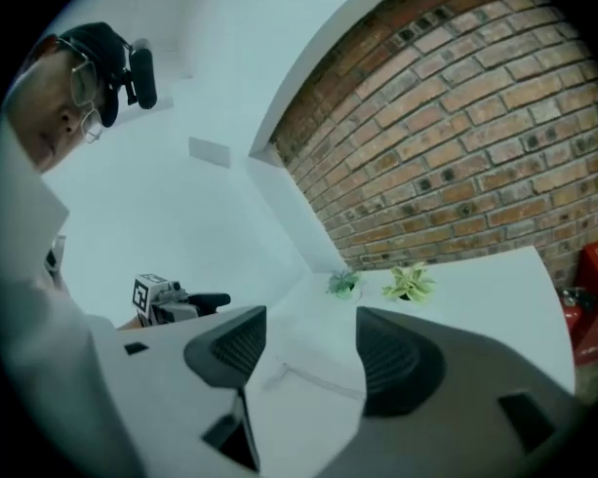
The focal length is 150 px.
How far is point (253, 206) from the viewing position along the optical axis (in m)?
0.76

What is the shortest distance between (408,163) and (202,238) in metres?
0.85

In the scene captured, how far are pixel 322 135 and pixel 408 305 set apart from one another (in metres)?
0.61

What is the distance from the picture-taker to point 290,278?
78.5 centimetres

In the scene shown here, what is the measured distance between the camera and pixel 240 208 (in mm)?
735

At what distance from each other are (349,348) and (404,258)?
46.2cm

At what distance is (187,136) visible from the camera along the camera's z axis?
1.736 feet

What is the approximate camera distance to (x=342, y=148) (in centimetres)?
47.7

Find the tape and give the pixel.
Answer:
(332,385)

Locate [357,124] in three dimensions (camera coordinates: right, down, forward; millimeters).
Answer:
(189, -384, 390)

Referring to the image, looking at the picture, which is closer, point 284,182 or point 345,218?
point 345,218

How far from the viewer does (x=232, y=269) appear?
0.66 m

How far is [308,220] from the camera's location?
752mm

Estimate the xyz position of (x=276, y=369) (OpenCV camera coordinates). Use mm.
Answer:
(-60, 316, 290)

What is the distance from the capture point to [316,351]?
0.933ft

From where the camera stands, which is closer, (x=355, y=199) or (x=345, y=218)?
(x=355, y=199)

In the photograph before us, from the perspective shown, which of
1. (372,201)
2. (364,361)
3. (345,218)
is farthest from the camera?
(345,218)

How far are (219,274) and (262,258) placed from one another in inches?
8.83
